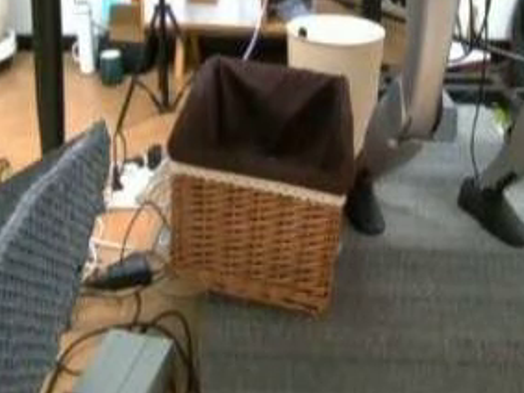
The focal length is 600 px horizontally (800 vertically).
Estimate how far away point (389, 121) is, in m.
1.154
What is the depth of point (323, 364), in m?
1.050
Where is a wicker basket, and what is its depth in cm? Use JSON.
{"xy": [265, 177], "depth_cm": 101.3}
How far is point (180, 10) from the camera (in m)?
2.347
